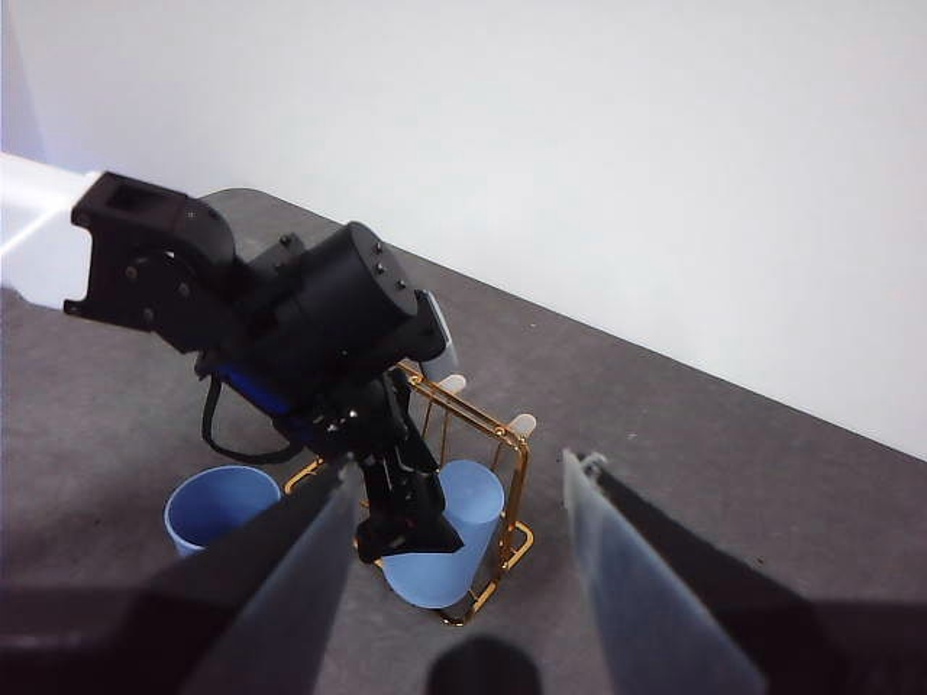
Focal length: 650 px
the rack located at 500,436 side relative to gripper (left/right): right
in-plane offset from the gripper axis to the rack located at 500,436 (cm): 2.0 to the right; 18.6 down
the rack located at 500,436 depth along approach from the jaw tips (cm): 35.8
